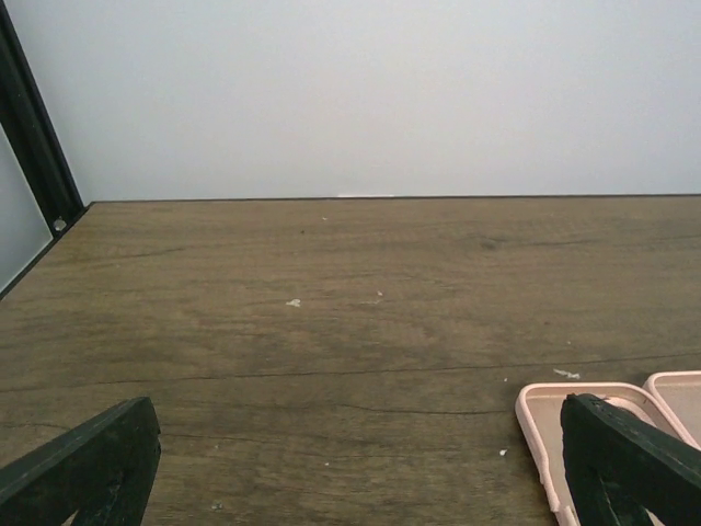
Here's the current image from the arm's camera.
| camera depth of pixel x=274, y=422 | 23.0 cm. |
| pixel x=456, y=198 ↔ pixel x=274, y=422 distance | 31.0 cm. |
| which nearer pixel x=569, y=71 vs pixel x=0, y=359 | Pixel x=0, y=359. |
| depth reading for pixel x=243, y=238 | 38.4 cm. |
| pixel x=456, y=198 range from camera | 45.2 cm. |
